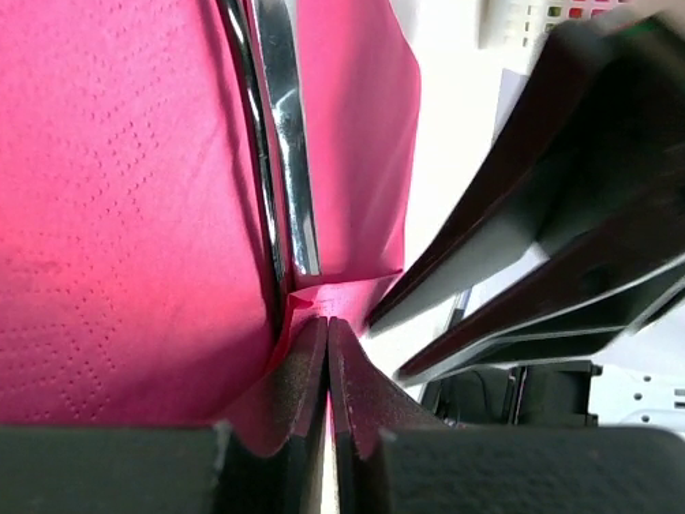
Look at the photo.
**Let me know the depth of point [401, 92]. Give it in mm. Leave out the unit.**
189

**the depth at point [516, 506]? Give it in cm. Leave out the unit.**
3.1

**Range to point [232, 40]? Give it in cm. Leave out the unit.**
10.0

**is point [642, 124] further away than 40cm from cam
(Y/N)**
N.

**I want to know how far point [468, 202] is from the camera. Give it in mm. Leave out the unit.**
188

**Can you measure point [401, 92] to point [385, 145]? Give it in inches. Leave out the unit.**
0.9

